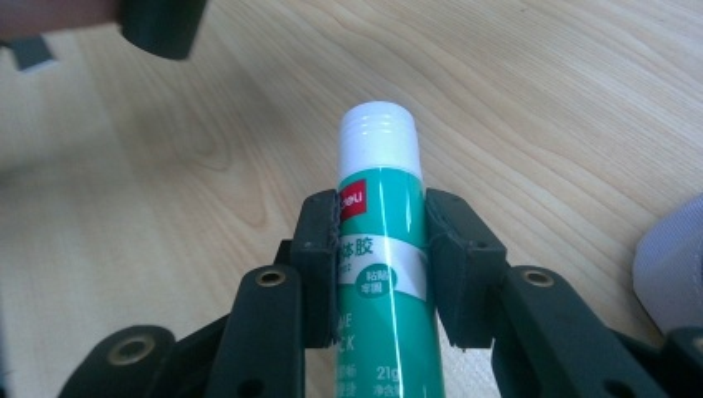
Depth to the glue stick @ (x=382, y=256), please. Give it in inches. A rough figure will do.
about 3 inches

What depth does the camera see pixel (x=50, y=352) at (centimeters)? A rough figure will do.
about 12 centimeters

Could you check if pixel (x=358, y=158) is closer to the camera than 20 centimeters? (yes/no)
yes

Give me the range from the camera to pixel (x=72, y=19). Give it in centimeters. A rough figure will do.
about 12 centimeters

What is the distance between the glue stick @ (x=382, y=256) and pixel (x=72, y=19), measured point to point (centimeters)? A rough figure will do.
about 13 centimeters

